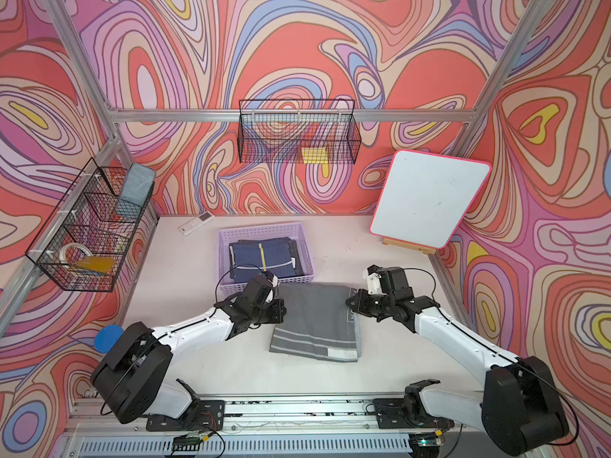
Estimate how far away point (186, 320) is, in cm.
55.2
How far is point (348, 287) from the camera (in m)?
0.89
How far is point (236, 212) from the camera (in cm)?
125.7
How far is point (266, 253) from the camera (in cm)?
105.2
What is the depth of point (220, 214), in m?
1.24
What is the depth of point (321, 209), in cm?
125.6
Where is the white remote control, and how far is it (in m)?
(202, 219), 1.191 m
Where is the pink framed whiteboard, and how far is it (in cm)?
(424, 213), 98.5 cm
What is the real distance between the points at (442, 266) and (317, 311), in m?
0.59
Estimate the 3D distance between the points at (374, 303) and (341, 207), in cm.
59.9
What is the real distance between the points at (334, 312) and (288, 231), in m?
0.38
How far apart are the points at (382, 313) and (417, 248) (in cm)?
44.0
